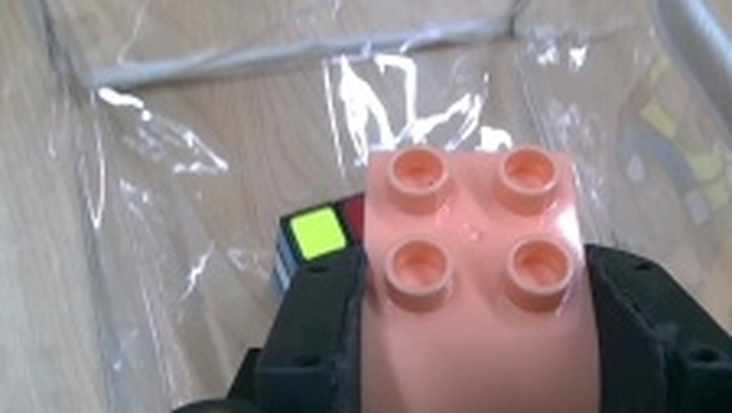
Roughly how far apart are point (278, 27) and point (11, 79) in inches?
4.32

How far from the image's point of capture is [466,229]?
0.291 feet

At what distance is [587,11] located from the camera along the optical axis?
1.156 ft

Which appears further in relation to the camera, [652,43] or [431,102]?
[652,43]

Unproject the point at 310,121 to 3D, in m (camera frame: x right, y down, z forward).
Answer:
(-0.023, -0.035, 0.306)

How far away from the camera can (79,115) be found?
0.293 m

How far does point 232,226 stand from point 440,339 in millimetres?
211

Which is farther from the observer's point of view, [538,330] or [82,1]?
[82,1]

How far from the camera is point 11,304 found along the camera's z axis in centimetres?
26.0

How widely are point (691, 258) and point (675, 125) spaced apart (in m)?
0.068

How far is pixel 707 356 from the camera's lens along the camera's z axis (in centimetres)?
6.5

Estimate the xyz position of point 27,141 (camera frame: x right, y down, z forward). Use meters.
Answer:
(-0.131, -0.025, 0.286)

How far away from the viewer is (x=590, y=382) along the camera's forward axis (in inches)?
3.16

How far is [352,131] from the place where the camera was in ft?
1.007

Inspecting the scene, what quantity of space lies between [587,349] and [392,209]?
0.030 meters

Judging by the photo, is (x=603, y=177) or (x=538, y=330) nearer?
(x=538, y=330)

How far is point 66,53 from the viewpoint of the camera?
30.4 centimetres

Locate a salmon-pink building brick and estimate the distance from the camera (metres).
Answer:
[473,330], 0.081 metres
